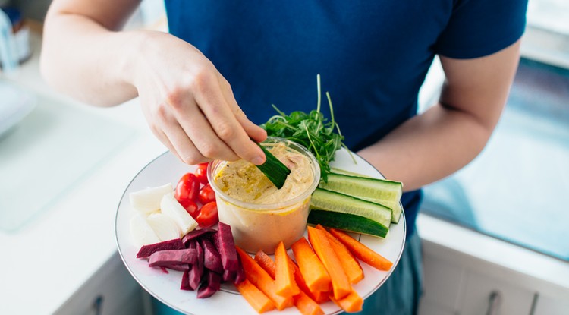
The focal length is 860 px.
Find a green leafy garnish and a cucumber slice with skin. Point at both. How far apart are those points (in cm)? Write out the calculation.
Green leafy garnish: at (309, 131), depth ≈ 79.2 cm
Cucumber slice with skin: at (350, 206), depth ≈ 74.7 cm
Gap in the image plane ≈ 7.4 cm
Depth gap = 79.2 − 74.7 = 4.5 cm
Total distance = √(gap in the image plane² + depth gap²) = √(7.4² + 4.5²) = 8.7 cm
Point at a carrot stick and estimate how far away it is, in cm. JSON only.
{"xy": [330, 263], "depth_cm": 70.0}
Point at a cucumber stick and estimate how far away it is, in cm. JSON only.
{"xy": [368, 190], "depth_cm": 75.8}
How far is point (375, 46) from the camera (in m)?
0.823
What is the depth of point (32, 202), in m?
0.982
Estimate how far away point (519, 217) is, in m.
1.066
